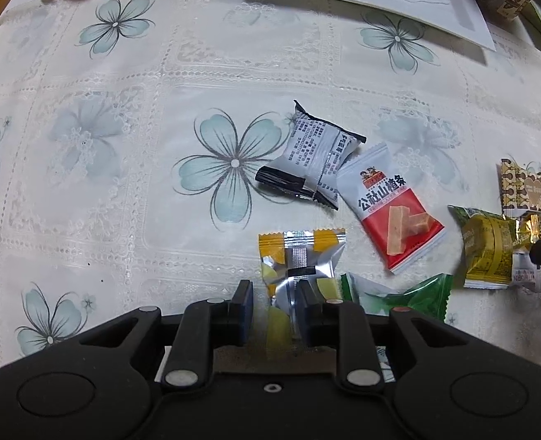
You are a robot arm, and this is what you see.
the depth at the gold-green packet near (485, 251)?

about 16.4 centimeters

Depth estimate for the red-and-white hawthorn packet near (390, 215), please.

about 18.3 centimeters

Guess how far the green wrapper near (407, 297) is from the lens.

about 15.7 centimeters

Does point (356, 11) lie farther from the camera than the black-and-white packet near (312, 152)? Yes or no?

yes

